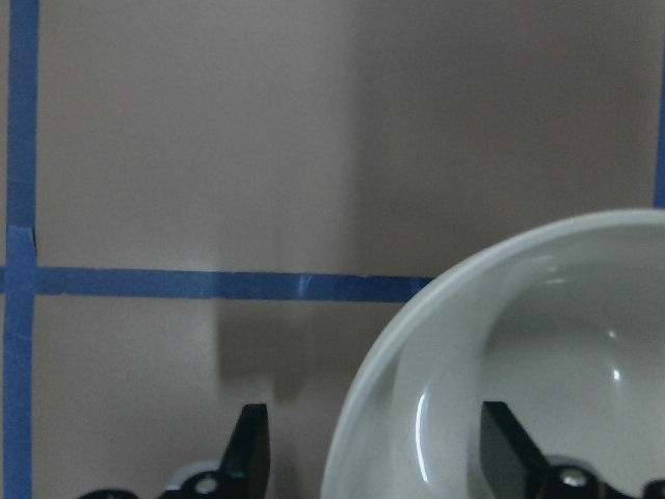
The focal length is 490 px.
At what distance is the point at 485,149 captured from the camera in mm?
189

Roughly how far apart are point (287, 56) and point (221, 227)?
6.8cm

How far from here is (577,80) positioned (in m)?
0.19

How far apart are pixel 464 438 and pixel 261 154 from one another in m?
0.14

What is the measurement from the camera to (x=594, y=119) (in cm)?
19.1

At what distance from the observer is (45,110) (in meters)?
0.17

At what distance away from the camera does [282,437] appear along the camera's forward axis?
7.62 inches

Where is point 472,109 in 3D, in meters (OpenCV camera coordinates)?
(0.051, -0.053, 0.187)

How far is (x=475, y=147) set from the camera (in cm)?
18.9

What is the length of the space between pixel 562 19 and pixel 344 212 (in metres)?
0.11

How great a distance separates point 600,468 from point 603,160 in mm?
121

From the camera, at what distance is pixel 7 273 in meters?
0.18

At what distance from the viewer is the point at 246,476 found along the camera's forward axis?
0.11m

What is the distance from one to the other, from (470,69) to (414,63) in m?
0.02

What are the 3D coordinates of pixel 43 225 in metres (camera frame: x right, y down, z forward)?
(-0.109, -0.008, 0.177)

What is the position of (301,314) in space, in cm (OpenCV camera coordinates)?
(-1.5, 2.6, 18.8)

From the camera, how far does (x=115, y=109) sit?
0.18 meters

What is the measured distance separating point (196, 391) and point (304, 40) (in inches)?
5.47
